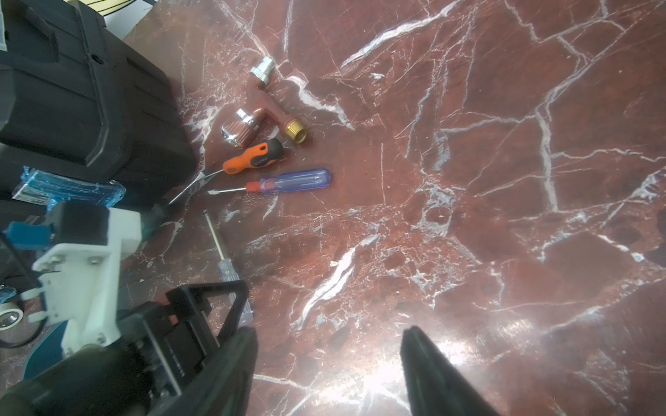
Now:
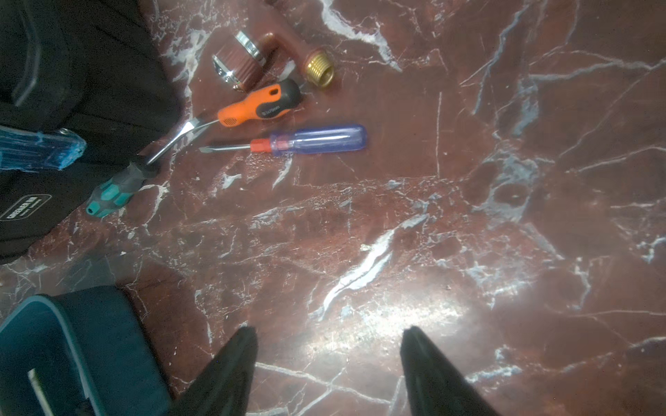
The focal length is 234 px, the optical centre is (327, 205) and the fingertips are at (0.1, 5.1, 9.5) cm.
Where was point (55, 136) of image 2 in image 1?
[106, 185]
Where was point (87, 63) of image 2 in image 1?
[135, 136]
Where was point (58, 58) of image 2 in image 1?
[118, 135]
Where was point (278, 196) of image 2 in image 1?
[267, 226]
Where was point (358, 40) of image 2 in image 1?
[323, 109]
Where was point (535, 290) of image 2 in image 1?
[463, 290]
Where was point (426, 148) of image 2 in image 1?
[375, 184]
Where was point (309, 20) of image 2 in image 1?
[290, 98]
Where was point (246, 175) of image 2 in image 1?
[243, 210]
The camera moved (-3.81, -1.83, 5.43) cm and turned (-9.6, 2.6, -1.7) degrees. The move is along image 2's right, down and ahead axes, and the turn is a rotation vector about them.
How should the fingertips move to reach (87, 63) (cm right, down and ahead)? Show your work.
In image 1: (135, 136)
Lens distortion: small, but non-square pixels can throw off triangulation
Depth by eye ≈ 16.9 cm
Right of the camera ≈ -17.4 cm
Down from the camera ≈ -9.6 cm
From the fingertips = (right, down, depth) − fingertips = (-17.4, -9.6, 16.9) − (0.1, 5.1, 9.5) = (-17.5, -14.7, 7.4) cm
Between the fingers? no
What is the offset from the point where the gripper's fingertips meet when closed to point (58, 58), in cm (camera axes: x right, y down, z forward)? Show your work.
In image 1: (118, 135)
Lens distortion: small
Corrected for the turn = (118, 135) rotated by (9.6, -2.6, 1.7) degrees = (85, 78)
Shift in x = 85 − 58 = 27 px
Pixels from centre = 85 − 327 = -242 px
Depth = (focal length × move right − pixels from centre × move ahead) / shift = (234 × (-3.81) − (-242) × 5.43) / 27 = (-891.54 − (-1314.06)) / 27 = 422.52 / 27 = 15.6 cm
Right of the camera ≈ -18.0 cm
Down from the camera ≈ -9.2 cm
From the fingertips = (right, down, depth) − fingertips = (-18.0, -9.2, 15.6) − (0.1, 5.1, 9.5) = (-18.1, -14.3, 6.1) cm
Between the fingers? no
